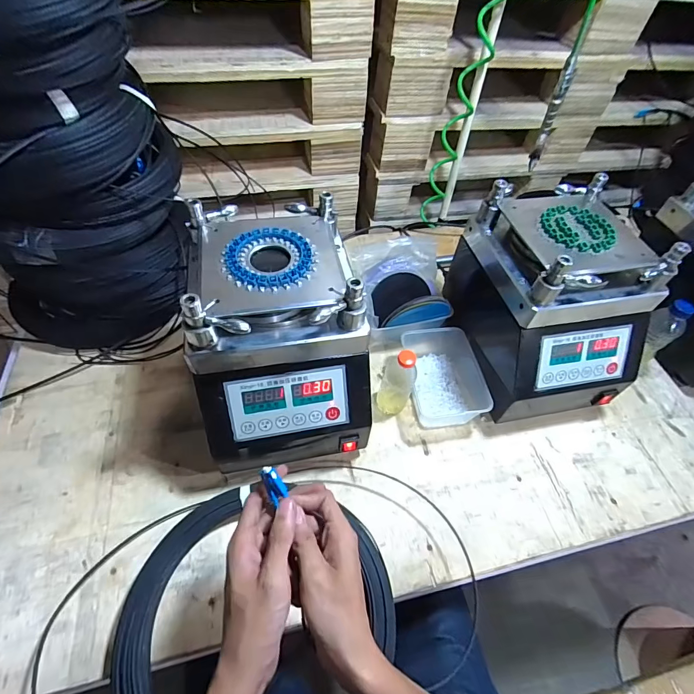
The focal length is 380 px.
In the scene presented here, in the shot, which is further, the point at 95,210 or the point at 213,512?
the point at 95,210

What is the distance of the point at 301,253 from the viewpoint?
479 mm

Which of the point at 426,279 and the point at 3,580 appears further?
the point at 426,279

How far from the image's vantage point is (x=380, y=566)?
0.48 m

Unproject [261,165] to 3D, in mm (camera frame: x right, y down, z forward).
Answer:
(-205, -434, 909)

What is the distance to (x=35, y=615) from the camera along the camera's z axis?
1.523 feet

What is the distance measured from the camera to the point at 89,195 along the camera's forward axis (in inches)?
21.37

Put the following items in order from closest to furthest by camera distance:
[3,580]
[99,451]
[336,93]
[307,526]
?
[307,526]
[3,580]
[99,451]
[336,93]

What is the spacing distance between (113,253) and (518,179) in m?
1.00

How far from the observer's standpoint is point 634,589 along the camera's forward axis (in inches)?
49.07

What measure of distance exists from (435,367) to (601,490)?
324mm

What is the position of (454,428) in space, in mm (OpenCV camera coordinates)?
(185, 140, 652)

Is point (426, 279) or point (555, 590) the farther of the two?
point (555, 590)

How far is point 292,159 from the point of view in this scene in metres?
0.97

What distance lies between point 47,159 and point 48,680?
2.028 ft

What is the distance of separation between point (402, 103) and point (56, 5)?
62.0 cm

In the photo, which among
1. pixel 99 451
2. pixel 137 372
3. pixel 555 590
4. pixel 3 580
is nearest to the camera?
pixel 3 580

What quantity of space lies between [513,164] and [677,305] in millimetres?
588

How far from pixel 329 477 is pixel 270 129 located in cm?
71.9

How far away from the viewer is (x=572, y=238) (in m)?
0.53

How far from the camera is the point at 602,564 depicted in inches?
50.69

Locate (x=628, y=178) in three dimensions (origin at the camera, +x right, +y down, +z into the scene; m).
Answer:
(0.803, -0.481, 1.086)

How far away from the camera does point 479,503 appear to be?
576 mm
